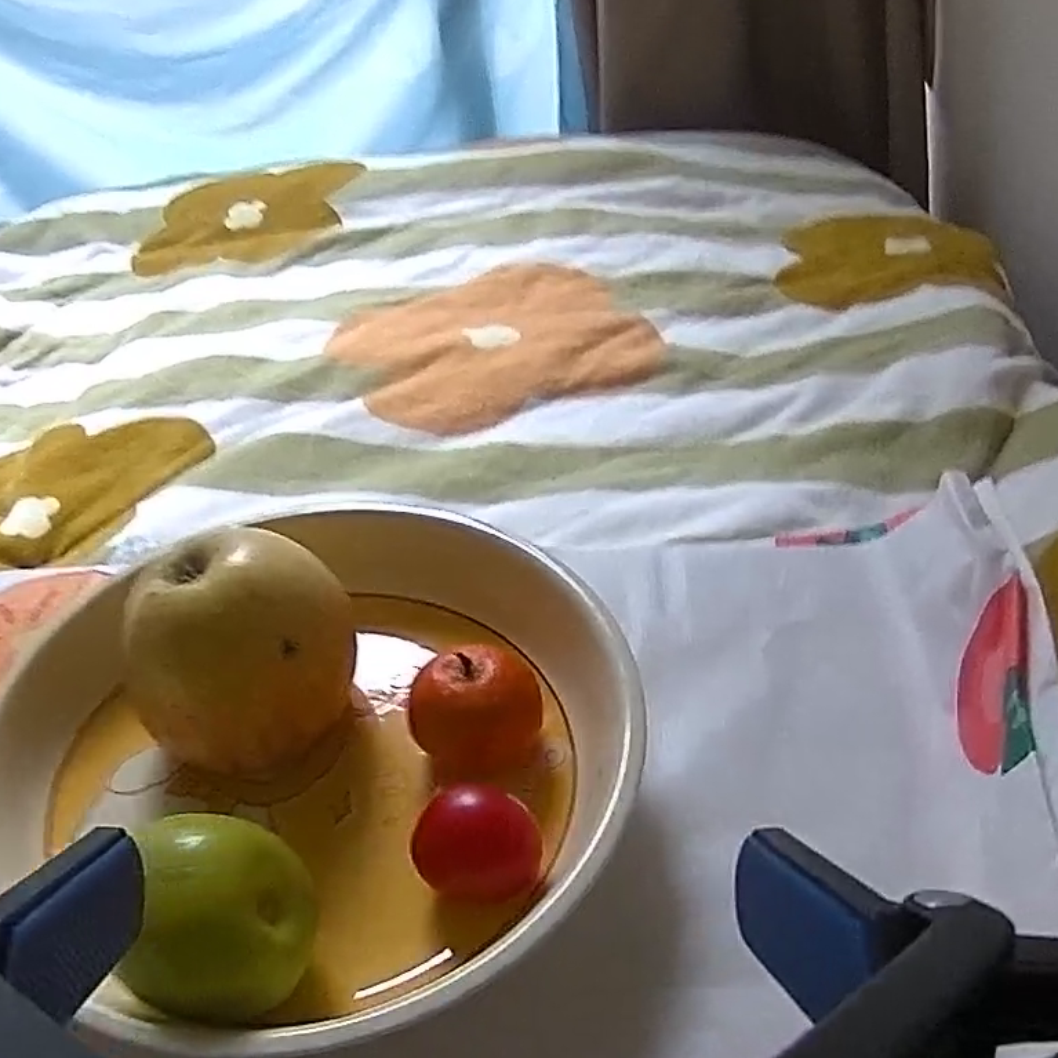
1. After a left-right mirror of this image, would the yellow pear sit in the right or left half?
right
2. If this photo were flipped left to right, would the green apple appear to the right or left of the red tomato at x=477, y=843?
right
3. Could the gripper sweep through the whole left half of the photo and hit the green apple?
yes
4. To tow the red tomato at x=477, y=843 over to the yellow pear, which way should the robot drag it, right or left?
left
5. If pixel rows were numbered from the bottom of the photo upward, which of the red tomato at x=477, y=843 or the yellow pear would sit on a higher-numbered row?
the yellow pear
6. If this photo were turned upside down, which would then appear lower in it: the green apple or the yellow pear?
the yellow pear
